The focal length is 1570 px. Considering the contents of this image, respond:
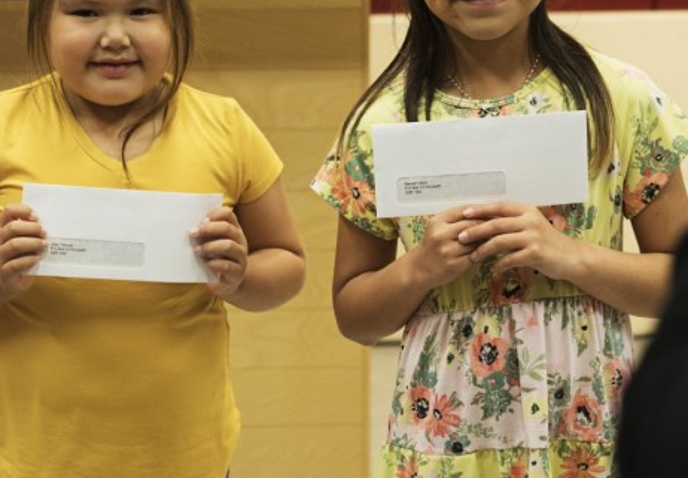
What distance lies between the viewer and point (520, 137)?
1.95m

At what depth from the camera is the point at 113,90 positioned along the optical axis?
6.66 ft

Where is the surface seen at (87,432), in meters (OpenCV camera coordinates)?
(-0.33, 0.25, 2.05)

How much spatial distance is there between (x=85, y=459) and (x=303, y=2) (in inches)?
45.6

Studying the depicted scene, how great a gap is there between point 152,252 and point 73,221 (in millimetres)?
107

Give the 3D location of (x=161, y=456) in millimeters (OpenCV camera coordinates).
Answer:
(-237, 283, 2065)

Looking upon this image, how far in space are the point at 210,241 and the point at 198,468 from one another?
1.02 ft

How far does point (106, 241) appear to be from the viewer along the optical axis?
200 centimetres

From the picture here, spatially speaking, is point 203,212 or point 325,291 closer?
point 203,212

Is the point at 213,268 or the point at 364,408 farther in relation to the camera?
the point at 364,408

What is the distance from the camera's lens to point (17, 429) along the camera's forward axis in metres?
2.05

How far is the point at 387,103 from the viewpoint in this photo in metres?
2.09

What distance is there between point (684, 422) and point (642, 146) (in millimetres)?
1282

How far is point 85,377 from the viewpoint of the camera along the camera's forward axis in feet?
6.70

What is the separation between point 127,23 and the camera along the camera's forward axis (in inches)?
79.9

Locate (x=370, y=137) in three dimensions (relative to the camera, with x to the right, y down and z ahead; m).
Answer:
(0.03, -0.13, 2.08)

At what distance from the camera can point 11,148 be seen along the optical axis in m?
2.08

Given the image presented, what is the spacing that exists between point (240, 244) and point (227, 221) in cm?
4

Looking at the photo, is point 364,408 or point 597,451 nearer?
point 597,451

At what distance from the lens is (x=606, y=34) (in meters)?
4.30

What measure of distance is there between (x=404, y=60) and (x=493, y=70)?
0.43ft
